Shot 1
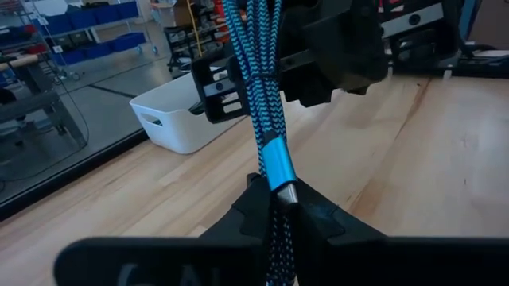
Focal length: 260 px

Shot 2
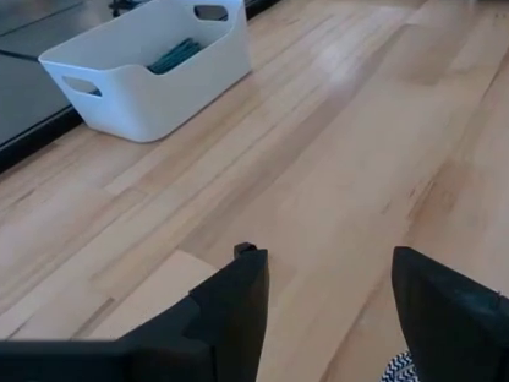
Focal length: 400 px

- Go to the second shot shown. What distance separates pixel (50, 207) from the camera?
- 0.37 metres.
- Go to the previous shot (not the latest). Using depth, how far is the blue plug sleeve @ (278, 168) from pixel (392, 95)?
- 0.48 metres.
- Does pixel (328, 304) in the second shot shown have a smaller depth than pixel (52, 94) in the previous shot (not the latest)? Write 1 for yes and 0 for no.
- 1
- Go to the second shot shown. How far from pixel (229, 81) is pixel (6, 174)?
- 0.25 metres.
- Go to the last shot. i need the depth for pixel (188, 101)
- 0.43 metres.
